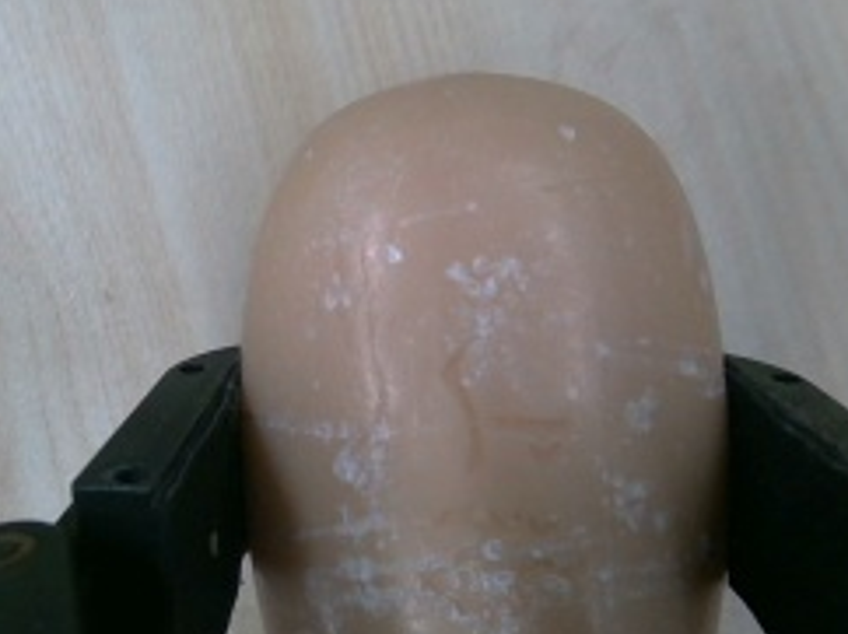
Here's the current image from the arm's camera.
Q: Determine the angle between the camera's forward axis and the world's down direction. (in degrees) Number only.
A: 5
